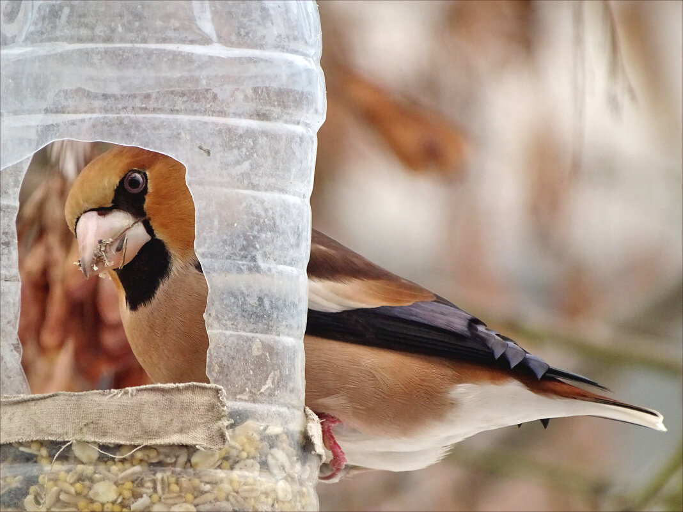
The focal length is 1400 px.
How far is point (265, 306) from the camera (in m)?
0.314
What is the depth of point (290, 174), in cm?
32.2
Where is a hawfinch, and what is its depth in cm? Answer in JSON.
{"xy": [352, 331], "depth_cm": 36.1}
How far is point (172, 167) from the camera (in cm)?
31.8
